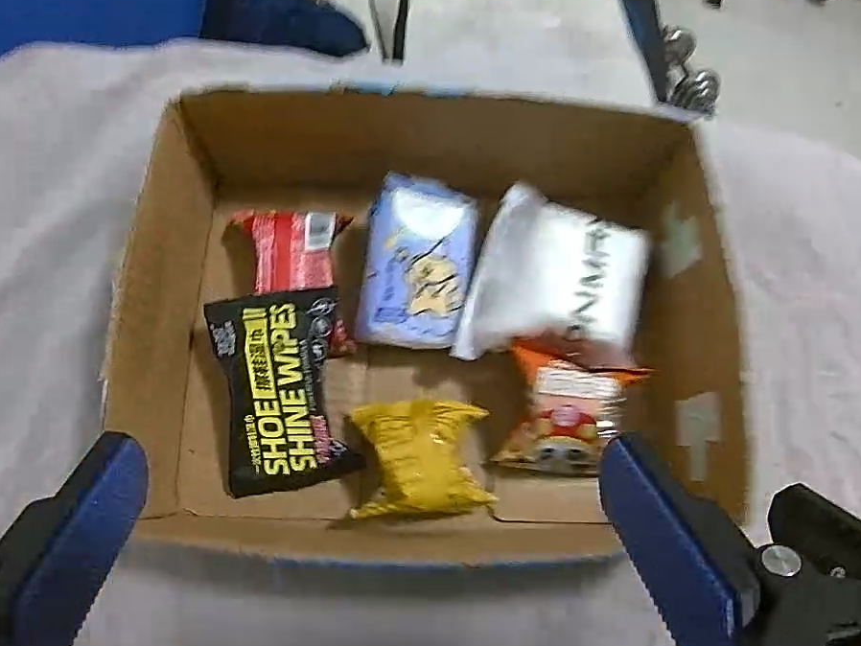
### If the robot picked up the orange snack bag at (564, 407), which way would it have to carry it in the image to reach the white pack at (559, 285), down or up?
up

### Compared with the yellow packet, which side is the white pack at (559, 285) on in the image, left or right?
right

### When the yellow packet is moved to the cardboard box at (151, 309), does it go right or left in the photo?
left

